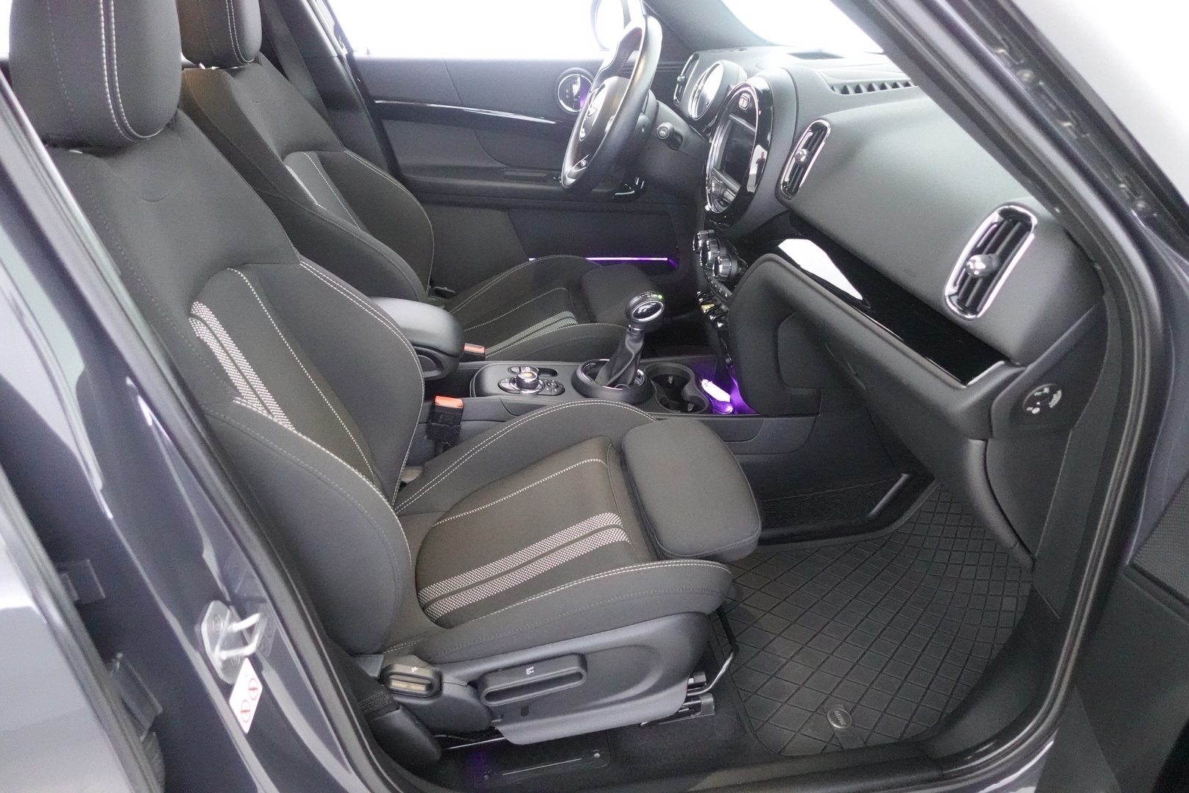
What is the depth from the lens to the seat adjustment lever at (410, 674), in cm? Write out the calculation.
Edge pixels: (381, 671), (441, 681)
True size across the line of sight ≈ 8.0 cm
Size in pixels = sqrt((441 - 381)^2 + (681 - 671)^2) = 61 px
Focal length ≈ 790 px
Distance = focal length * true size / size in pixels = 790 * 8.0 / 61 = 103.6 cm
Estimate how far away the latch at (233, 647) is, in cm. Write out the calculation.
Edge pixels: (258, 612), (230, 684)
True size across the line of sight ≈ 6.5 cm
Size in pixels = sqrt((258 - 230)^2 + (684 - 612)^2) = 77 px
Distance = focal length * true size / size in pixels = 790 * 6.5 / 77 = 66.7 cm
